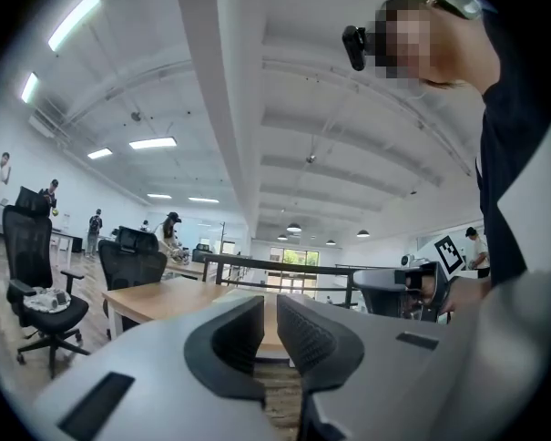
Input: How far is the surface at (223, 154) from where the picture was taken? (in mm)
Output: roughly 1557 mm
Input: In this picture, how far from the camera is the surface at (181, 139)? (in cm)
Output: roughly 306.2 cm
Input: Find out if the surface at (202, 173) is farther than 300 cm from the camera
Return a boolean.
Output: true
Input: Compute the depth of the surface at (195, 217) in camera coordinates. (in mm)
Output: roughly 5816 mm
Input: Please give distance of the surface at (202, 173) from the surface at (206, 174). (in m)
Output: roughly 0.143 m
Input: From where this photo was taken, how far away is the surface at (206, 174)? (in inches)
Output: roughly 190.6 in
